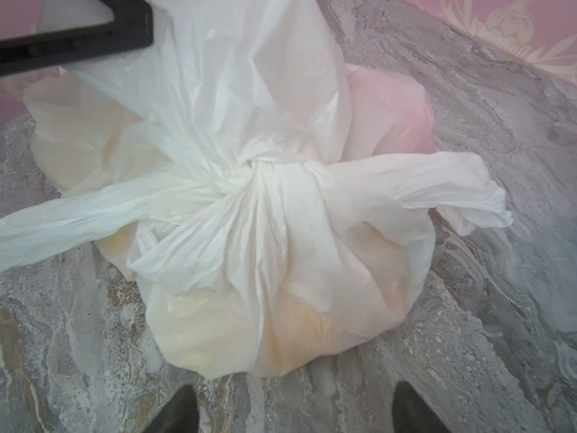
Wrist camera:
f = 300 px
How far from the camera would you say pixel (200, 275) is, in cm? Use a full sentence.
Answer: The estimated depth of pixel (200, 275) from the camera is 13.2 cm.
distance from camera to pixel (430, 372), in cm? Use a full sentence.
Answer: Looking through the camera, pixel (430, 372) is about 20.5 cm away.
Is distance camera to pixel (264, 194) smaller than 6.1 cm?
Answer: nope
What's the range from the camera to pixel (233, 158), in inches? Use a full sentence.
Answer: Pixel (233, 158) sits 5.3 in from the camera.
